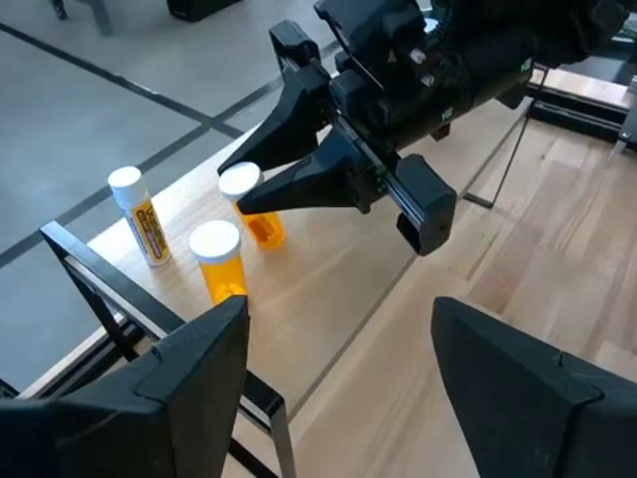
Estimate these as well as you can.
If one arm comes in from the left edge of the photo and another from the right, which arm is nearer to the white cap at (215, 238), right or left?

left

From the wrist camera's view, if the gripper slides left, is it moving toward or away from the white cap at (215, 238)?

toward

Would the labelled bottle at (126, 181) have to move rightward in the picture to reach its centre?

yes

